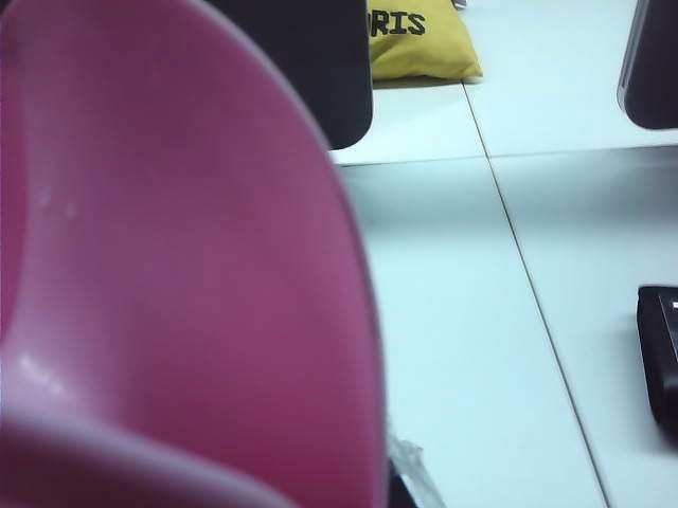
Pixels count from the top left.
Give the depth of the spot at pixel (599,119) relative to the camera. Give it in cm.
Looks like 48.0 cm.
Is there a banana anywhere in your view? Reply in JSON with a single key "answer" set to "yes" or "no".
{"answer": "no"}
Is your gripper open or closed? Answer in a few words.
Can't tell from this view
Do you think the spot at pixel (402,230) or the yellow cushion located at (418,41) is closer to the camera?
The spot at pixel (402,230) is the nearer one.
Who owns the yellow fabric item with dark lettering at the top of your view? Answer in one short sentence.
I can't tell who owns it from this photo.
